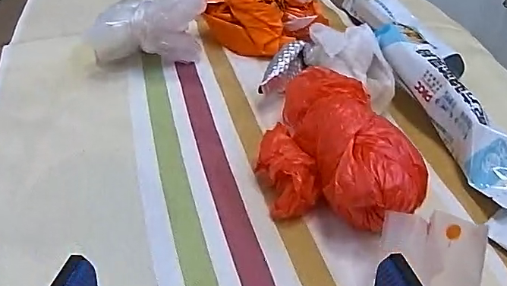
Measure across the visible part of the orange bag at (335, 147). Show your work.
Physical size: about 6.4 cm
Edge pixels: (262, 138), (422, 159)
Size in pixels = sqrt((422 - 262)^2 + (159 - 138)^2) = 161 px
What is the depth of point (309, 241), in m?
0.177
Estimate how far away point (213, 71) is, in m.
0.271
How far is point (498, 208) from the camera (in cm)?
19.2
